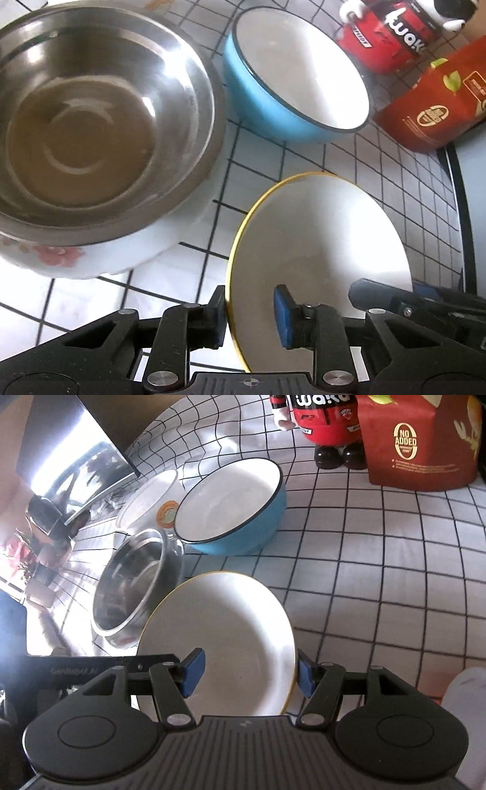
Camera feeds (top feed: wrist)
Camera distance of the steel bowl located at <77, 116>?
A: 19.9 cm
B: 12.2 cm
C: 32.2 cm
D: 7.6 cm
A
Looking from the camera, how much further away is the red-brown bag located at <468, 88> than the spot at pixel <180, 249>?
A: 5.5 cm
B: 9.0 cm
A
is the camera less than 40 cm away from the spot at pixel <159, 48>
A: Yes
B: No
A
Depth estimate for the orange label located at <163, 1>, please.
A: 11.2 cm
B: 19.4 cm
B
